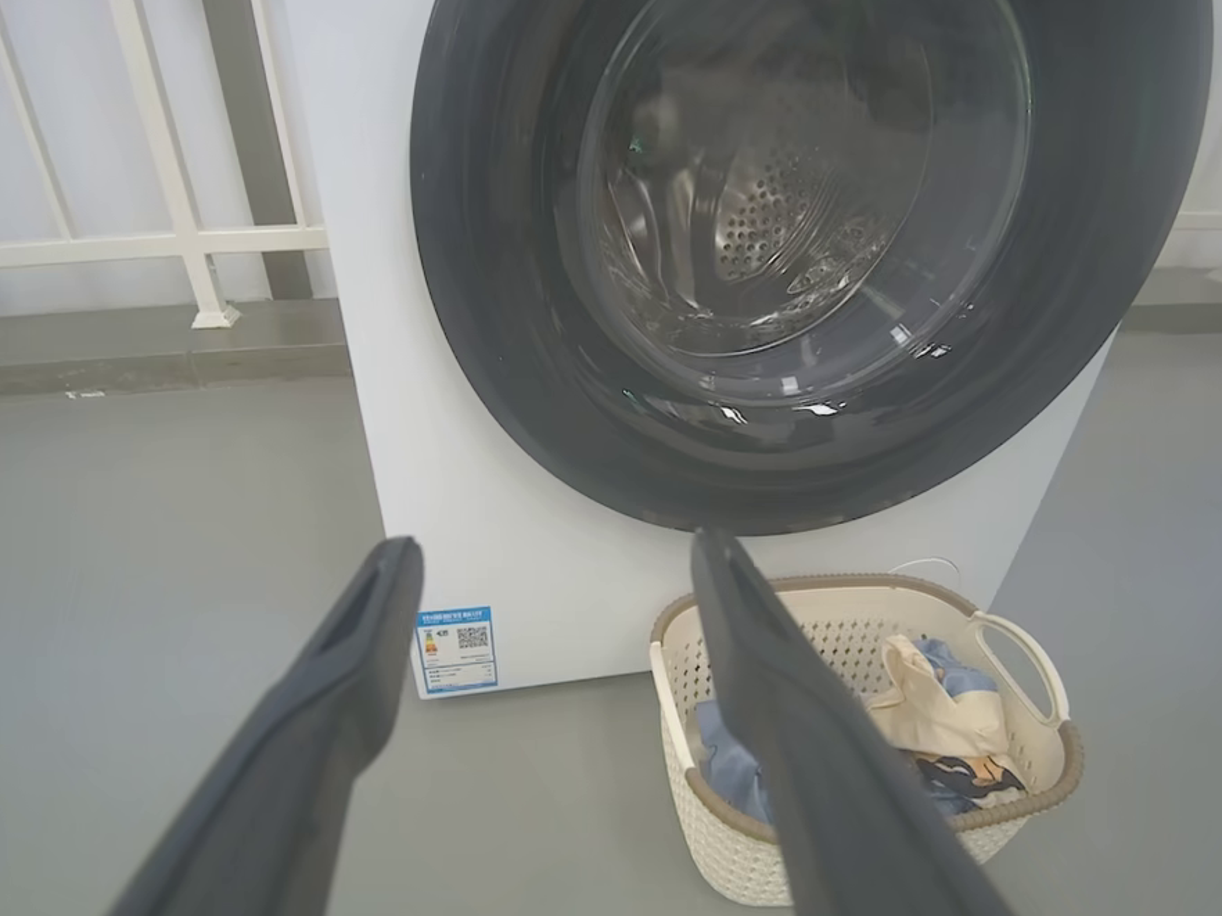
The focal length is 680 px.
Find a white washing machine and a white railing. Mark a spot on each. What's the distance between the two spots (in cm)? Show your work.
White washing machine: at (751, 190), depth ≈ 46.8 cm
White railing: at (191, 241), depth ≈ 111.7 cm
Gap in the image plane ≈ 77.2 cm
Depth gap = 111.7 - 46.8 = 64.9 cm
Distance = √(gap in the image plane² + depth gap²) = √(77.2² + 64.9²) = 100.9 cm
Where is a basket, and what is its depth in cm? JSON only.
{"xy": [849, 609], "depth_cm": 60.8}
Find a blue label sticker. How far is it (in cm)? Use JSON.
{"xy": [456, 650], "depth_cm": 58.5}
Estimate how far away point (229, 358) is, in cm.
114.4
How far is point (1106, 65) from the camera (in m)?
0.38
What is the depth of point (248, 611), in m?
0.73
